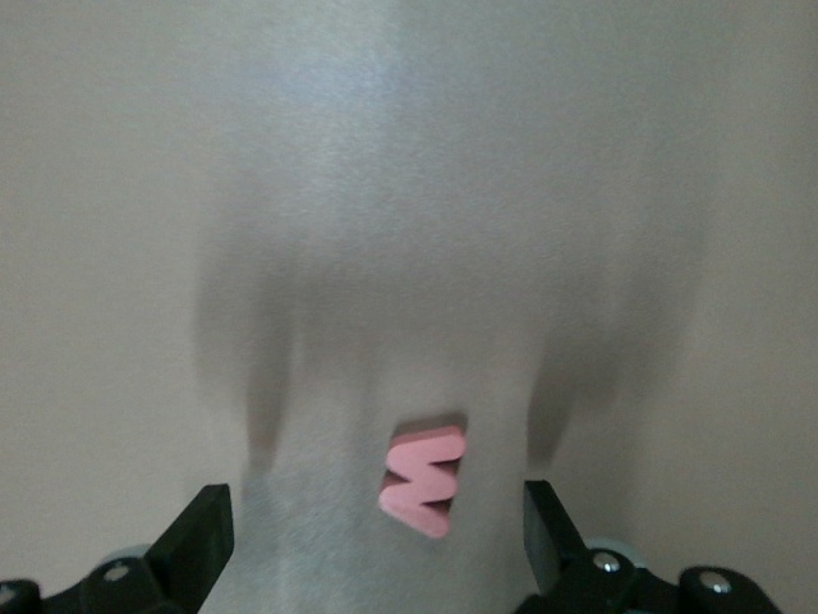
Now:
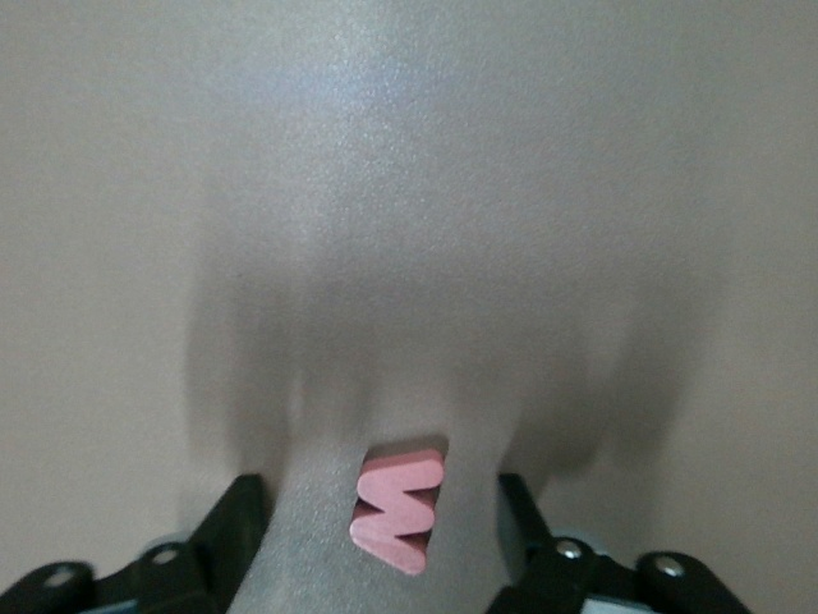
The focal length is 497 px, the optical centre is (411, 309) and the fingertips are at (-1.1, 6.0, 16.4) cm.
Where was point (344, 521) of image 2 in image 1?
[374, 490]
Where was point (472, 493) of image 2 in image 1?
[490, 465]
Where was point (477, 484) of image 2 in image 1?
[494, 457]
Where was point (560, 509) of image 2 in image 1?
[568, 480]
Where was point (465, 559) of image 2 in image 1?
[483, 525]
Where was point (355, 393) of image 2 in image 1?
[382, 376]
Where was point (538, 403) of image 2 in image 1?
[549, 384]
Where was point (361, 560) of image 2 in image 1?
[388, 527]
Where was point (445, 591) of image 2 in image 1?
[465, 553]
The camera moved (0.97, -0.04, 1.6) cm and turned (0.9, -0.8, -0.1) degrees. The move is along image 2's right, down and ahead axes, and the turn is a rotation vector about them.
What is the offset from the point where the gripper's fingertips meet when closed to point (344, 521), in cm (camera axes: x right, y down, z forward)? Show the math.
Match in image 1: (374, 490)
Lens distortion: small
Corrected for the turn = (374, 490) rotated by (-0.9, 0.8, 0.1) degrees = (380, 499)
Parallax in x = 380 - 344 = 36 px
Pixels from centre = 380 - 411 = -31 px
Depth = (focal length · move right - pixels from centre · move ahead) / parallax = (497 · 0.97 - (-31) · 1.6) / 36 = (482.09 - (-49.6)) / 36 = 531.69 / 36 = 14.8 cm
Right of the camera = (x - centre x) · depth / focal length = (344 - 411) · 14.8 / 497 = -2.0 cm
Down from the camera = (y - centre y) · depth / focal length = (521 - 309) · 14.8 / 497 = 6.3 cm
Offset = (right, down, depth) - fingertips = (-2.0, 6.3, 14.8) - (-1.1, 6.0, 16.4) = (-0.9, 0.3, -1.6) cm
Would closing now pinch that exact spot? yes
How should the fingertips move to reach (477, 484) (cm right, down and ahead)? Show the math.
Match in image 1: (494, 457)
Lens distortion: small
Corrected for the turn = (494, 457) rotated by (-0.9, 0.8, 0.1) degrees = (501, 466)
Parallax in x = 501 - 477 = 24 px
Pixels from centre = 501 - 411 = 90 px
Depth = (focal length · move right - pixels from centre · move ahead) / parallax = (497 · 0.97 - 90 · 1.6) / 24 = (482.09 - 144) / 24 = 338.09 / 24 = 14.1 cm
Right of the camera = (x - centre x) · depth / focal length = (477 - 411) · 14.1 / 497 = 1.9 cm
Down from the camera = (y - centre y) · depth / focal length = (484 - 309) · 14.1 / 497 = 5.0 cm
Offset = (right, down, depth) - fingertips = (1.9, 5.0, 14.1) - (-1.1, 6.0, 16.4) = (3.0, -1.0, -2.3) cm
Would closing now pinch that exact spot? maybe
